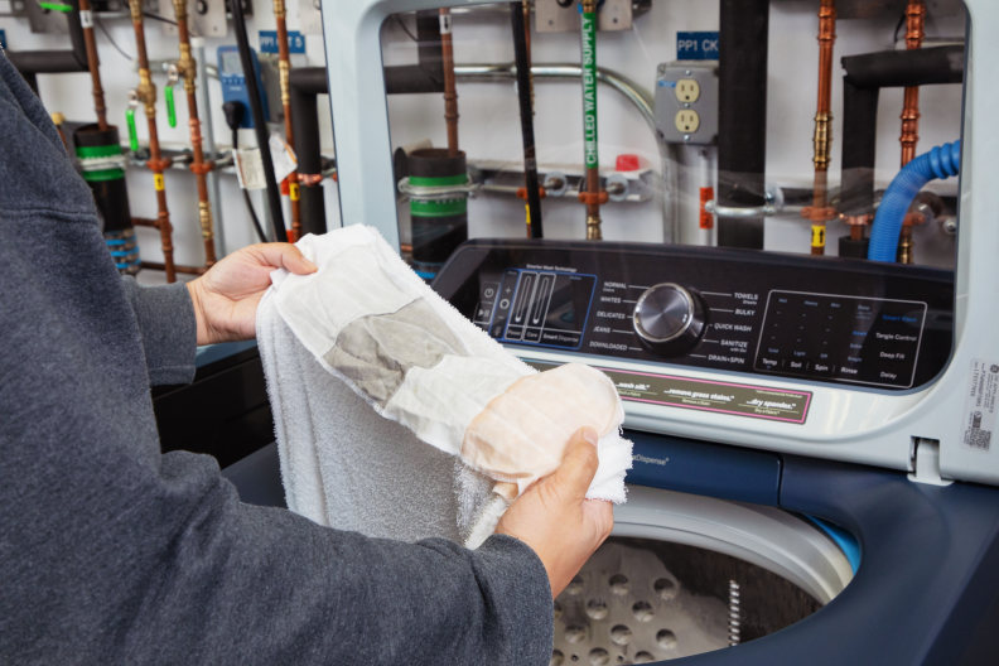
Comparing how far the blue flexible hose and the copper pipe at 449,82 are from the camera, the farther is the copper pipe.
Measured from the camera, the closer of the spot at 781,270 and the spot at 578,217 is the spot at 781,270.
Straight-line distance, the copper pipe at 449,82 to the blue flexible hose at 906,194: 69 centimeters.
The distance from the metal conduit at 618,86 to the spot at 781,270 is 39 centimeters.
